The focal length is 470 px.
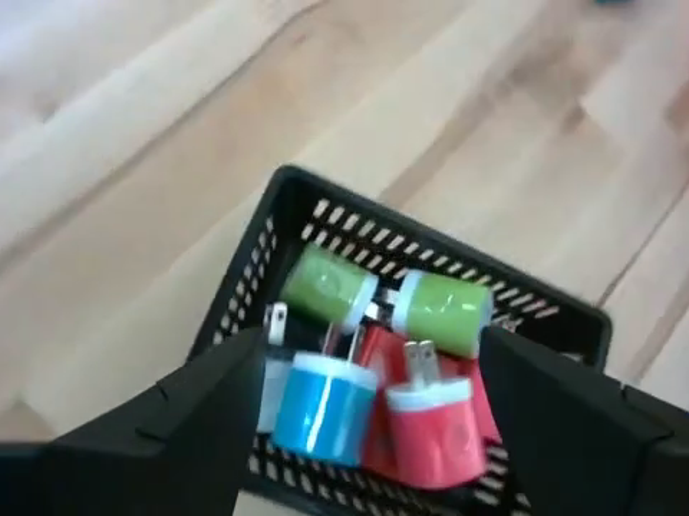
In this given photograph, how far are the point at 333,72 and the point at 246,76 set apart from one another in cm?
4.7

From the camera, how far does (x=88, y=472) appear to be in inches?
1.62

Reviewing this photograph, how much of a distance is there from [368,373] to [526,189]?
15.5cm

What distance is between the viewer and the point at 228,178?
225 millimetres

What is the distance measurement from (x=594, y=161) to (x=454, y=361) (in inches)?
6.64

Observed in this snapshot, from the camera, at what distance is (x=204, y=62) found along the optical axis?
232mm

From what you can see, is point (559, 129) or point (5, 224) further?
point (559, 129)

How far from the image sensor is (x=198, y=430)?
0.215 feet

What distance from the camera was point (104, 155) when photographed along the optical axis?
212 mm

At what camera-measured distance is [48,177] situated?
20.5 cm

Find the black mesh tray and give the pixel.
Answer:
[303,188]

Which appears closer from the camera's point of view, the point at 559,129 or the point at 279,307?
the point at 279,307

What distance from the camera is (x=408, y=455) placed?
0.166m

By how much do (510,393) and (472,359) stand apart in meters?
0.110

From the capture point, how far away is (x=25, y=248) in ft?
0.647

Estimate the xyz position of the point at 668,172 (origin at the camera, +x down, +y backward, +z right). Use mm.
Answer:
(-53, -294, 203)

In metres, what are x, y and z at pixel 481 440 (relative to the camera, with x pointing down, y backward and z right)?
(0.067, -0.171, 0.050)

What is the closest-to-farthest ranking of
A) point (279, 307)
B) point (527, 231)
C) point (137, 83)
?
point (279, 307) < point (137, 83) < point (527, 231)
